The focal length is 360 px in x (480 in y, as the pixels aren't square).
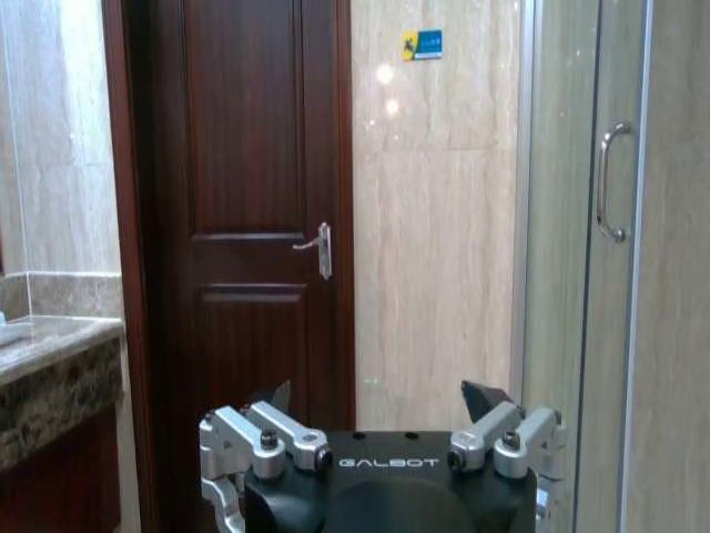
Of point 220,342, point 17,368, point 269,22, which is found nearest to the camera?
point 17,368

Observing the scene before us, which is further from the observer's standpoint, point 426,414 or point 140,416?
point 140,416

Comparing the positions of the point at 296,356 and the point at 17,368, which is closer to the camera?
the point at 17,368

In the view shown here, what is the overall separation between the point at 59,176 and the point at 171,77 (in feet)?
1.56

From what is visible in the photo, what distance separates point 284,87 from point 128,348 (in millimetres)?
890

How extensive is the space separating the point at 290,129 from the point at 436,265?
619mm

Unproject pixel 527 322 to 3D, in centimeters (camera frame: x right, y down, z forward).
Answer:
(50.6, 10.9, 107.5)

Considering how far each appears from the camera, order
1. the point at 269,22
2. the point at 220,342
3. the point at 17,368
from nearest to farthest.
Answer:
the point at 17,368 < the point at 269,22 < the point at 220,342

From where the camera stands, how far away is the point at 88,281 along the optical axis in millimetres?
1273

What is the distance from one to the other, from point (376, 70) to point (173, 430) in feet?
4.14

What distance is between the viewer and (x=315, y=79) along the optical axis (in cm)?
123.7

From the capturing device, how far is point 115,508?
4.468 ft

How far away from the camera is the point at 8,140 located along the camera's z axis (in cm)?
125.9

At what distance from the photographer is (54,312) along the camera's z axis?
129.6 centimetres

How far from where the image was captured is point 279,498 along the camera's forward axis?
106mm

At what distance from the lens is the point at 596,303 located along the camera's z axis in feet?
2.38

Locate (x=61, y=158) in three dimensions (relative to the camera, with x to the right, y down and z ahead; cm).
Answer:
(-105.3, -30.7, 126.6)

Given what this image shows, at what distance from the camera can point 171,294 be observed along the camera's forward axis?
136.3cm

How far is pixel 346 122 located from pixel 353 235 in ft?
0.88

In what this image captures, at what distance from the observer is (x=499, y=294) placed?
3.694ft

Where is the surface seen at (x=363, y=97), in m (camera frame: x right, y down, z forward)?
(0.015, -0.413, 1.120)

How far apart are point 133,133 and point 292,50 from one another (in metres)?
0.58

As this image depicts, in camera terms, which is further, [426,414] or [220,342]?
[220,342]
